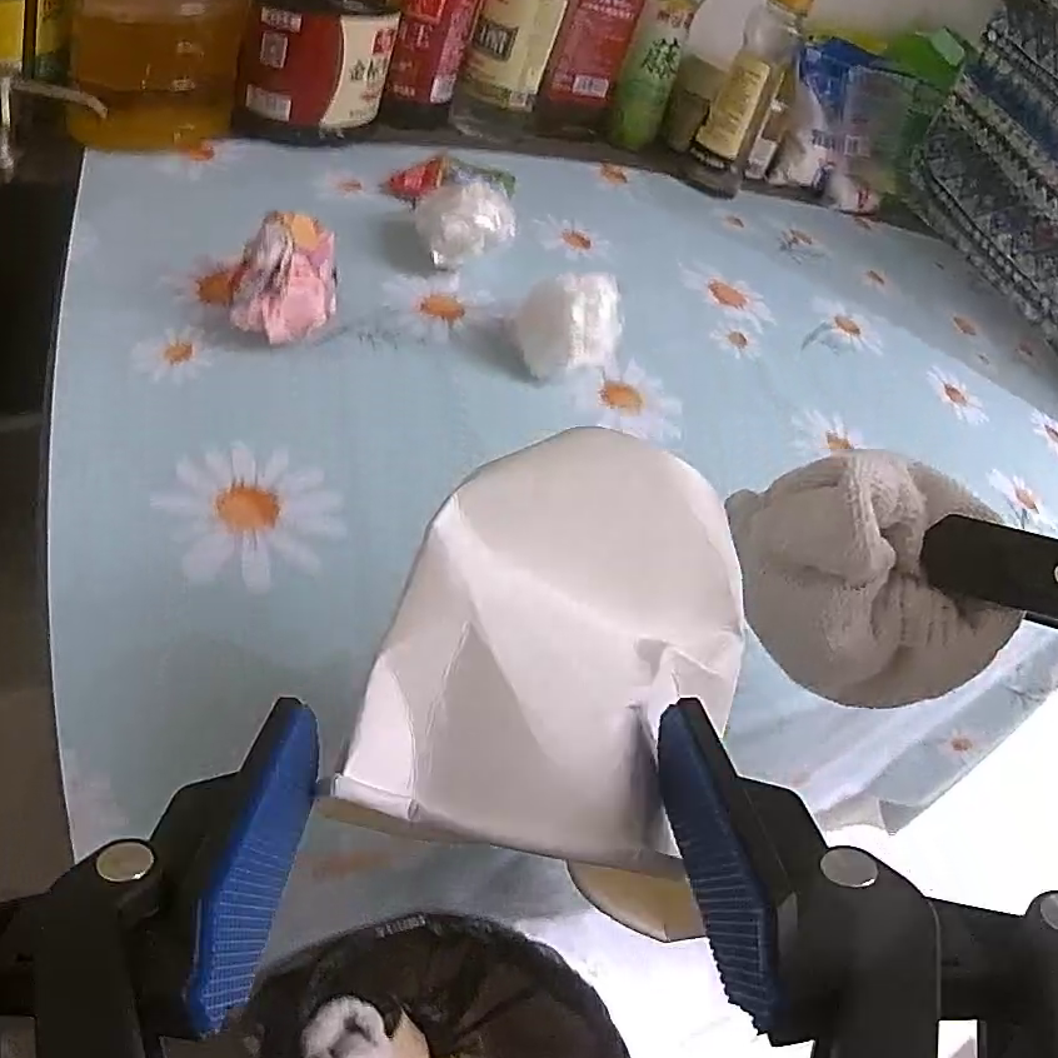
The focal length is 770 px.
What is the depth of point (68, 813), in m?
0.183
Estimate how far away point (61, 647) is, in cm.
21.2
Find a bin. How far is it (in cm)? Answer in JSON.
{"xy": [448, 1053], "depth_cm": 54.0}
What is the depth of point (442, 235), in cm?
36.5
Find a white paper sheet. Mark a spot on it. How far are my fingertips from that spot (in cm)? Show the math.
Where the fingertips would meet: at (492, 726), depth ≈ 13.1 cm
White paper sheet: at (564, 615), depth ≈ 13.5 cm
Ahead = object depth - fingertip depth = 13.5 - 13.1 = 0.4 cm
Right of the fingertips ≈ 1.3 cm
Down from the fingertips ≈ -1.9 cm
Straight-line distance = √(ahead² + right² + down²) = √(0.4² + 1.3² + (-1.9)²) = 2.3 cm
